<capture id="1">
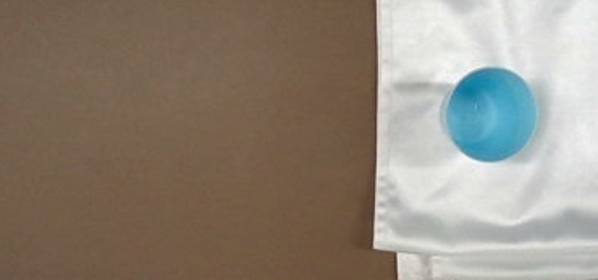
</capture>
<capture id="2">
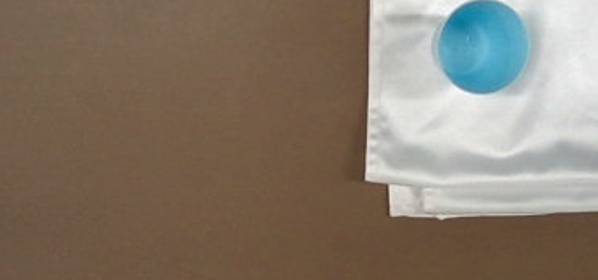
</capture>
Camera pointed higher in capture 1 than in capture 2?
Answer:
Yes.
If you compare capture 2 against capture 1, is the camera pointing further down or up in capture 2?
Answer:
Down.
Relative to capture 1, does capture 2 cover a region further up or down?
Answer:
Down.
